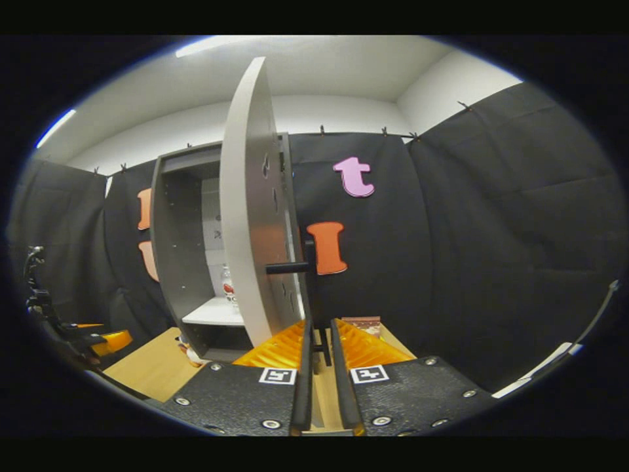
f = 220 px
Depth-wise, the point at 392,121 exceeds the point at 306,228 by 29.2in.
The point at 310,137 appears at a camera distance of 43.2in.
The vector from the point at 316,230 to the point at 438,139 has a length of 37.3in.
The point at 316,230 has a depth from the camera of 41.6in.
Judging by eye, the point at 349,204 is 42.2in from the camera.
The point at 438,139 appears at a camera distance of 37.1in.
